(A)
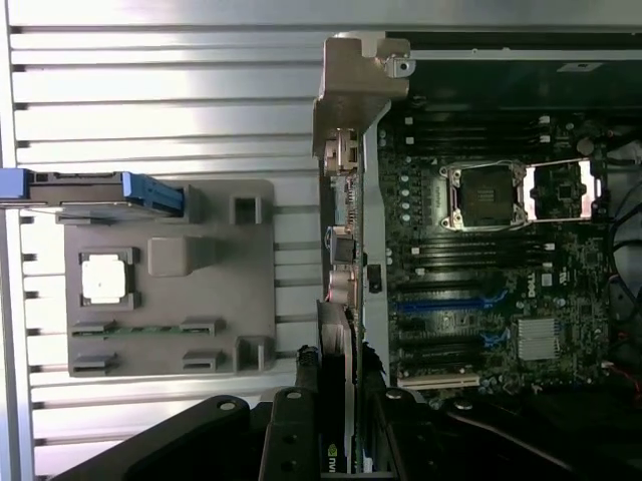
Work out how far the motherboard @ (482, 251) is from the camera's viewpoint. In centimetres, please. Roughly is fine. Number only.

43

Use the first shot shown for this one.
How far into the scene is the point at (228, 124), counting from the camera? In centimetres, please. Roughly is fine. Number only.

43

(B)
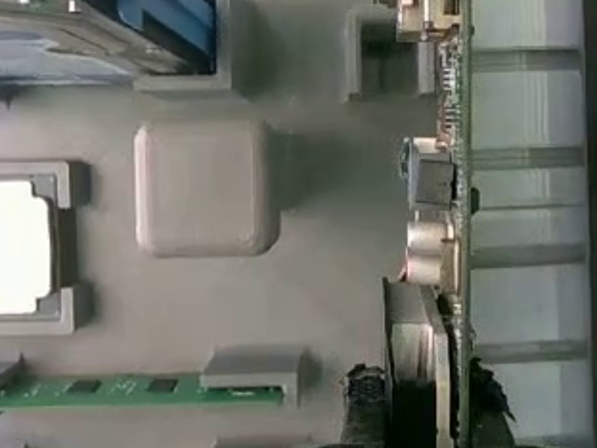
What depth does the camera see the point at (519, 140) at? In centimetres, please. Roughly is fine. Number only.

30

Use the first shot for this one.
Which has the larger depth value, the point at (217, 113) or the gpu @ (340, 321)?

point at (217, 113)

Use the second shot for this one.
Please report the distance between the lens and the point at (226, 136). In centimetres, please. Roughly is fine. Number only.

16

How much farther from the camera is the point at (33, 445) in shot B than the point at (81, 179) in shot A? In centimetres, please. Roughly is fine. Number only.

5

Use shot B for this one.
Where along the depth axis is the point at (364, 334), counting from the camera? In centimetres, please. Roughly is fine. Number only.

31

